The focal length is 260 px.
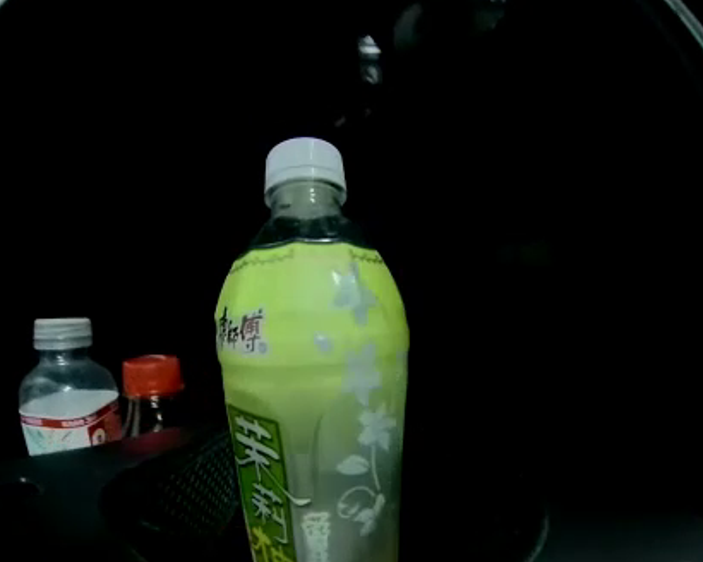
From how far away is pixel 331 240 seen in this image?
2.63 inches

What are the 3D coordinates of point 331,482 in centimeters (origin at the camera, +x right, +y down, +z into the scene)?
(-0.4, 4.8, 5.2)

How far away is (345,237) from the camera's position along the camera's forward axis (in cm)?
7.0

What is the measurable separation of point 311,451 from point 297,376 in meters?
0.019

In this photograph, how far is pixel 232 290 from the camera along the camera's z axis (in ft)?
0.209

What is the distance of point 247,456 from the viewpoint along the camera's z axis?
57 mm

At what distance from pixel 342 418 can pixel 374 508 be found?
31 mm

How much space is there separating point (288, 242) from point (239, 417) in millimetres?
48

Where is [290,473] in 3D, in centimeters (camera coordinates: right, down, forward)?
(-1.3, 4.6, 5.2)

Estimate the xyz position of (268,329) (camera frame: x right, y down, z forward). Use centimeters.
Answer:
(-1.8, 1.1, 5.4)

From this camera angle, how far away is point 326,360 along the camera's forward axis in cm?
5.4

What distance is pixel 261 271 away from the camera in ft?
0.200

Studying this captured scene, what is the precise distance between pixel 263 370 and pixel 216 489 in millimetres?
49

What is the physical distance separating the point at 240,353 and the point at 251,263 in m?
0.023

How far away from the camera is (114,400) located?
117mm

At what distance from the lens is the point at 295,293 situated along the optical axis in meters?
0.057

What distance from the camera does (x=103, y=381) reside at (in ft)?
0.378
